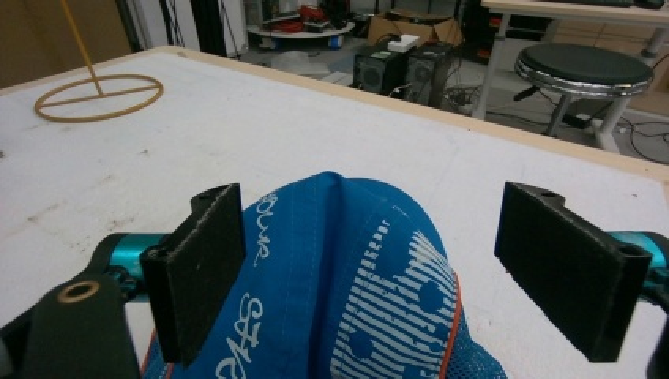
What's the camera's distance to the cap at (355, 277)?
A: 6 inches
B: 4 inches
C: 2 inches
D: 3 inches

A

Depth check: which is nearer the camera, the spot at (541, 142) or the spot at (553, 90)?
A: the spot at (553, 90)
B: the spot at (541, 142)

B

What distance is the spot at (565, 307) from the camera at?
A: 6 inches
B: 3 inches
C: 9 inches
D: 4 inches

B

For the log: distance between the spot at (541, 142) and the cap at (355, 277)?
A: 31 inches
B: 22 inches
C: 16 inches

C

